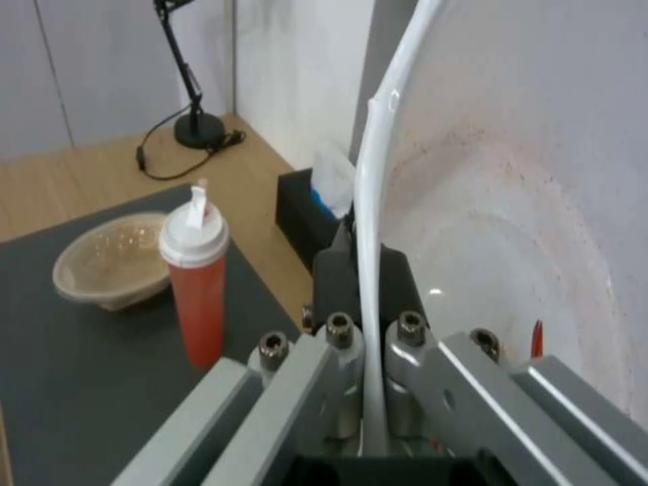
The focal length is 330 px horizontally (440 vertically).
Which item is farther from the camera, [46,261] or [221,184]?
[221,184]

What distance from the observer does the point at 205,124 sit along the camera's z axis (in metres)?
0.99

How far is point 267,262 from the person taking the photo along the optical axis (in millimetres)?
708

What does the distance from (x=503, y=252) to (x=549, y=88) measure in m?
0.07

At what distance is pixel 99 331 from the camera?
1.758ft

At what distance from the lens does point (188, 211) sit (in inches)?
17.48

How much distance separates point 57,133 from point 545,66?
1475 mm

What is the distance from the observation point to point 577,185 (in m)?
0.18

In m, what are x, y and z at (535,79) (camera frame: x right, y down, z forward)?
(0.106, -0.062, 0.164)

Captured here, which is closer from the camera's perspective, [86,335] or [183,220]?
[183,220]

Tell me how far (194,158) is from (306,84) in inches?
13.49

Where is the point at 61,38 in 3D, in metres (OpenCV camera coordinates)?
(-0.858, -0.501, 1.056)

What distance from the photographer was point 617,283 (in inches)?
6.86

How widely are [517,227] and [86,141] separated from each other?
1477 millimetres

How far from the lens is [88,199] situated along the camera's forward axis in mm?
727

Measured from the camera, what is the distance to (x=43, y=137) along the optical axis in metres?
1.14

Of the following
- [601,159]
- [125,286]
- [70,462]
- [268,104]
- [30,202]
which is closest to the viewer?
[601,159]

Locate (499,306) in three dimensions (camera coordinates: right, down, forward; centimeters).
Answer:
(9.9, 2.7, 18.5)

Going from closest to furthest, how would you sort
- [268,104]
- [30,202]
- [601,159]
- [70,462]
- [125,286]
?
1. [601,159]
2. [70,462]
3. [125,286]
4. [30,202]
5. [268,104]

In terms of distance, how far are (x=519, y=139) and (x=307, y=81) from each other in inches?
29.07

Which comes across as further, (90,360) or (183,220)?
(90,360)

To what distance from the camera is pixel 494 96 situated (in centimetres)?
16.6

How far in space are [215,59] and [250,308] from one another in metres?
0.76
